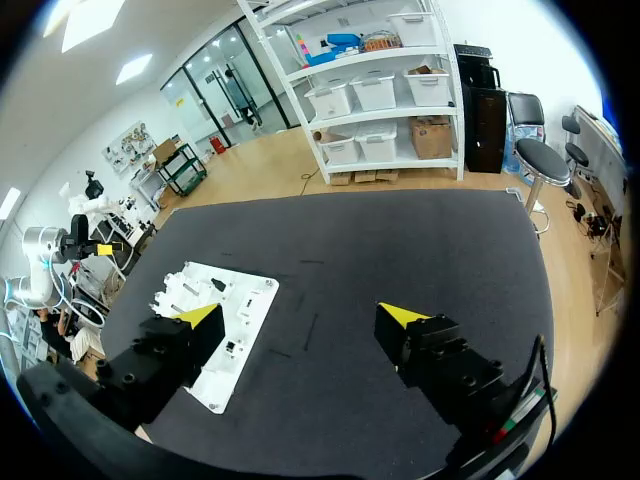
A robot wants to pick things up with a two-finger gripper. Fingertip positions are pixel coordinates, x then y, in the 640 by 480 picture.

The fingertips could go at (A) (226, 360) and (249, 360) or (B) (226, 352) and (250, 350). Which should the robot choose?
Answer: B

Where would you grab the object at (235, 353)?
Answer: [[233, 362], [242, 336]]

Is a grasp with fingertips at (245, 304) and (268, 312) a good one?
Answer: Yes

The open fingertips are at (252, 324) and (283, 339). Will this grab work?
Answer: No

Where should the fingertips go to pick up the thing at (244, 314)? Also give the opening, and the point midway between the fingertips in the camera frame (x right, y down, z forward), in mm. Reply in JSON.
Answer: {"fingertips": [[247, 332], [265, 286]], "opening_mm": 85, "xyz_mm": [-83, 121, 320]}

